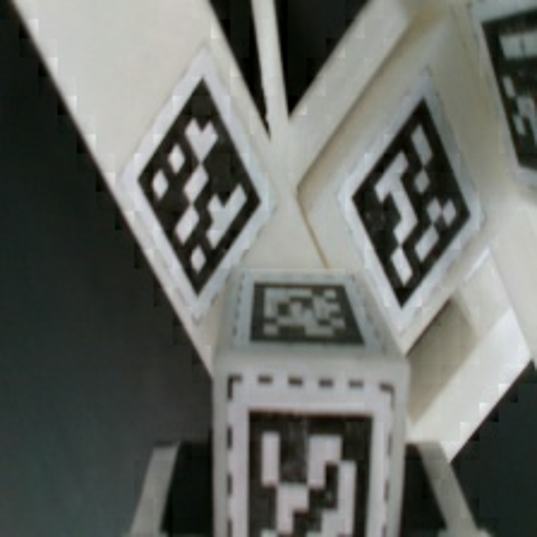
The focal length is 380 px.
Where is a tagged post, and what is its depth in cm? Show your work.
Pixel: (303, 384)
Edge pixels: (214, 402), (406, 402)
Size in pixels = 406 - 214 = 192 px
True size ≈ 2.9 cm
Distance from the camera = focal length · true size / size in pixels = 380 · 2.9 / 192 = 5.7 cm
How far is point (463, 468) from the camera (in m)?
0.214
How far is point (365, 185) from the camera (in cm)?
8.9
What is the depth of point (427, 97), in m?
0.086
